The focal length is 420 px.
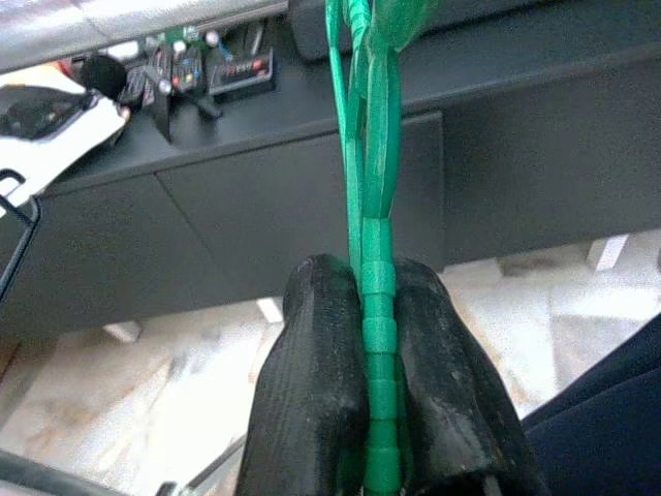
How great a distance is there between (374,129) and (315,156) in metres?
0.47

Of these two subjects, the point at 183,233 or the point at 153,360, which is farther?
the point at 153,360

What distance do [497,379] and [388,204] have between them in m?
0.04

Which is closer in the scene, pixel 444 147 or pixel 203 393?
pixel 444 147

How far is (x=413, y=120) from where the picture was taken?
50.1 cm

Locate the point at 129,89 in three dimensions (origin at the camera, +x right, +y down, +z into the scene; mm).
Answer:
(-314, -243, 640)

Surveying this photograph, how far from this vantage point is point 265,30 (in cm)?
67.5

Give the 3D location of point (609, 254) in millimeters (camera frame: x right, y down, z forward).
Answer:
(564, 17, 840)

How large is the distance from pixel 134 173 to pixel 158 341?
0.63 m

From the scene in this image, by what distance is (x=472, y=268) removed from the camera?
989 mm

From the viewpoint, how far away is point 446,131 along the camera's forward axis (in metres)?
0.52

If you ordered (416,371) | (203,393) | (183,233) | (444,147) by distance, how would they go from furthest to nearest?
(203,393), (183,233), (444,147), (416,371)

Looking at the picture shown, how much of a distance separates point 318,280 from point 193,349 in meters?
1.03

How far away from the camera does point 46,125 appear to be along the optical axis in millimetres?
579

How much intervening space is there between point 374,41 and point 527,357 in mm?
889

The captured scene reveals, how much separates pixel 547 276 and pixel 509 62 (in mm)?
573

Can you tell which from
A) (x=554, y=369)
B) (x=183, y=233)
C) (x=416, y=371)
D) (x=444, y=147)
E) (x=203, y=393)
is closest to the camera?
(x=416, y=371)

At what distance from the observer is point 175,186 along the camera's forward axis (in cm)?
56.6

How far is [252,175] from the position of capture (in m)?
0.56

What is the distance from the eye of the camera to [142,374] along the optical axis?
1.00 metres

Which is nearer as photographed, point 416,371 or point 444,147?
point 416,371

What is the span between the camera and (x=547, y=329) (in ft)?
2.81

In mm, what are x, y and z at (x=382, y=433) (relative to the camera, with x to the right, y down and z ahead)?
(8, 28, 63)
